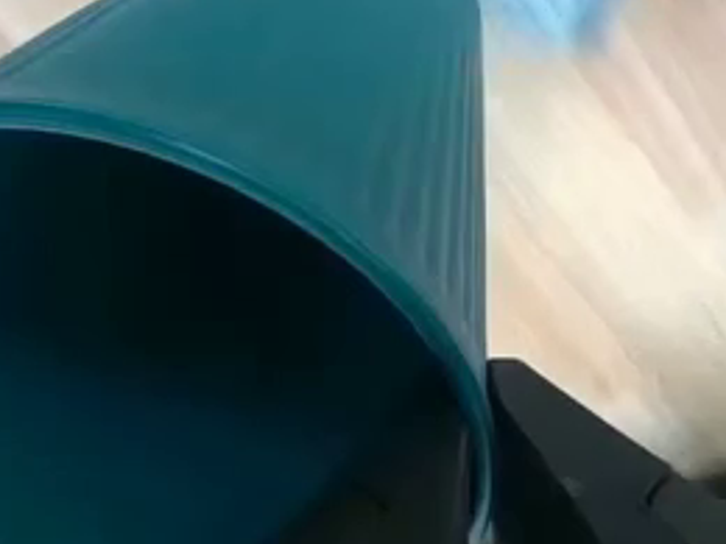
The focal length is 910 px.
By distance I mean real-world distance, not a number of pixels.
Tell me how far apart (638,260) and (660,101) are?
0.157ft

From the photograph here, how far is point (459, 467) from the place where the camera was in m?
0.077

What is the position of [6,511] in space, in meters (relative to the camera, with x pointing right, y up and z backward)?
(-0.046, -0.031, -0.121)

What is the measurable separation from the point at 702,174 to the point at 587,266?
4.3 cm

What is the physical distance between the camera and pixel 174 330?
0.160 meters

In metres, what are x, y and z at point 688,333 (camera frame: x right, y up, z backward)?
(0.094, -0.018, -0.259)

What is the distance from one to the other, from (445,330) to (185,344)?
0.085m

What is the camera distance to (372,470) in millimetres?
76

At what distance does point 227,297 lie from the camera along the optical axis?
16.7 cm

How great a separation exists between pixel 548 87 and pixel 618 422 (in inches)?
4.43

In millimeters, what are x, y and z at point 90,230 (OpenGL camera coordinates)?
(-45, 7, -155)

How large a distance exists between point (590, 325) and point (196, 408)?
0.495 ft

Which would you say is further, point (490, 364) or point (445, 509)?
point (490, 364)

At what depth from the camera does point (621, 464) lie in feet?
0.255

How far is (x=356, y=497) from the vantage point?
71 mm

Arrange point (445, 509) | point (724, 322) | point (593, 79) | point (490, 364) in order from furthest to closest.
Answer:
point (724, 322), point (593, 79), point (490, 364), point (445, 509)

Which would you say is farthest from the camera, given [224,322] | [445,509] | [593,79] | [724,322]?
[724,322]

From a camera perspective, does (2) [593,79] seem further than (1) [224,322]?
Yes

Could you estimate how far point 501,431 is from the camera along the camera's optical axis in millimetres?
92

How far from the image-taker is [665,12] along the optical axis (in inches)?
8.35

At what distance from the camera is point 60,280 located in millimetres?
148

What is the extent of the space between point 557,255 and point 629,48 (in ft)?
0.211

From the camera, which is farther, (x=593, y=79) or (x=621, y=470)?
(x=593, y=79)
